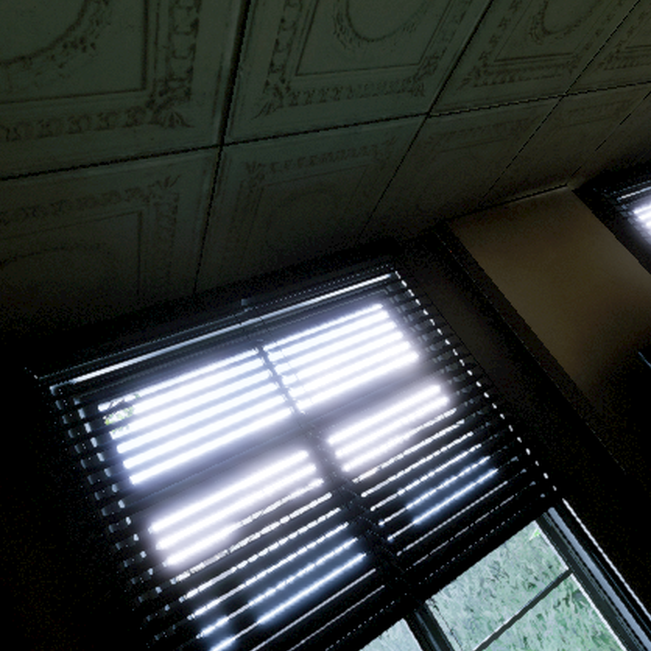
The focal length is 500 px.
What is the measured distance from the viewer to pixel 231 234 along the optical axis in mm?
2178

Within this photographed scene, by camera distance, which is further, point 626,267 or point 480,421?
point 626,267

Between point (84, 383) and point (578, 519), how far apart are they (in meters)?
2.40

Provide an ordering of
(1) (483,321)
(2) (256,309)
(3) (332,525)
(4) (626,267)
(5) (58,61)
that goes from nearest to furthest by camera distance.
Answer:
(5) (58,61)
(3) (332,525)
(2) (256,309)
(1) (483,321)
(4) (626,267)

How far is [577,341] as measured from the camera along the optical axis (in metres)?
3.09

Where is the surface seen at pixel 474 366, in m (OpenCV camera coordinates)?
(0.78, 0.24, 2.75)

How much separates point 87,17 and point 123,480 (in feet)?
5.04

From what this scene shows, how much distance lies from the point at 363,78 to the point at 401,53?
153 mm

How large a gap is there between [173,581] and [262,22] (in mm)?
1878

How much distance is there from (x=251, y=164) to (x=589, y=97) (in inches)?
84.3

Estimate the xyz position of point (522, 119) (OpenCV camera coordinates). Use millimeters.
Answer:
(989, -1033, 2820)

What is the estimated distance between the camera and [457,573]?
207 centimetres

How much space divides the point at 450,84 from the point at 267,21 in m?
1.00

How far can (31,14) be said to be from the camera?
44.2 inches

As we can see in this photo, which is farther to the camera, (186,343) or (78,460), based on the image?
(186,343)

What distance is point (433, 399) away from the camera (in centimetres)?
255

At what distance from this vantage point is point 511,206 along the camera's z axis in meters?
3.65

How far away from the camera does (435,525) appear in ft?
7.07

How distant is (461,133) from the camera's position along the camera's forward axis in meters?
2.59

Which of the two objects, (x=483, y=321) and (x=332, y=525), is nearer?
(x=332, y=525)

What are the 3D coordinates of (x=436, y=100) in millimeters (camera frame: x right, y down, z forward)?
(447, -918, 2260)

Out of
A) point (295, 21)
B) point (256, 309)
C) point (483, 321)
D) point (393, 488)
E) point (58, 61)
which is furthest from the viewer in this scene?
point (483, 321)

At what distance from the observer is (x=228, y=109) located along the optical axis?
5.45ft
